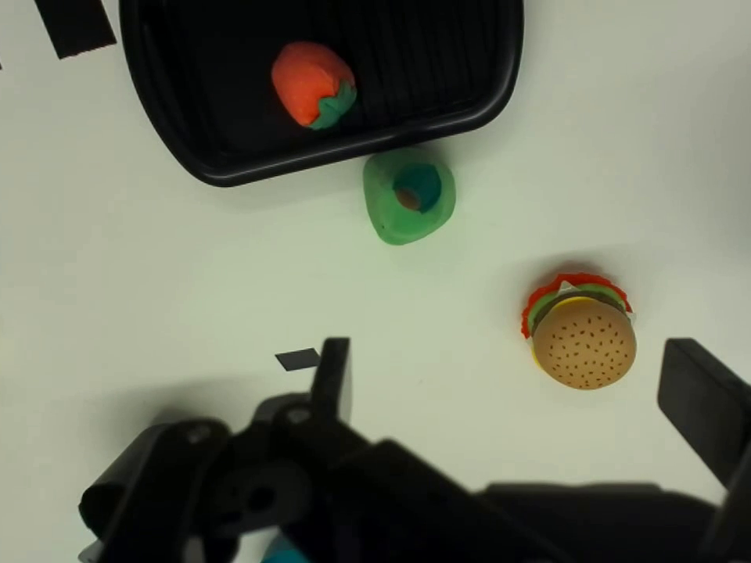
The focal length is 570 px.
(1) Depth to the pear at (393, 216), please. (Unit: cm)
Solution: ~35.1 cm
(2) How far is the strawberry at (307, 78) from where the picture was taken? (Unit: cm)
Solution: ~34.7 cm
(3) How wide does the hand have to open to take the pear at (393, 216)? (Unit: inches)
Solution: ~2.3 in
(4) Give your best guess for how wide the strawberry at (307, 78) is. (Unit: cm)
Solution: ~5.3 cm
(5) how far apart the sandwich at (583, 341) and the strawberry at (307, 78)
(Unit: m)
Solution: ~0.239 m
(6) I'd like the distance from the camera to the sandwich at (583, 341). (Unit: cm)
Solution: ~36.9 cm
